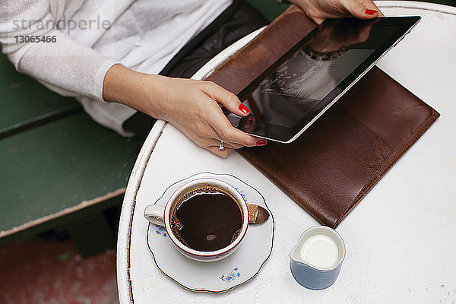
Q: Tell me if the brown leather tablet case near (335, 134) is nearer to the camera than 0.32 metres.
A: No.
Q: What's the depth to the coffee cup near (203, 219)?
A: ~0.727 metres.
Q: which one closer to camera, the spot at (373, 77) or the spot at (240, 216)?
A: The spot at (240, 216).
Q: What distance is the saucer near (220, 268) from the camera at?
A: ~0.738 metres.
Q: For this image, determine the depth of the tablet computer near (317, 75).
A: ~0.790 metres.
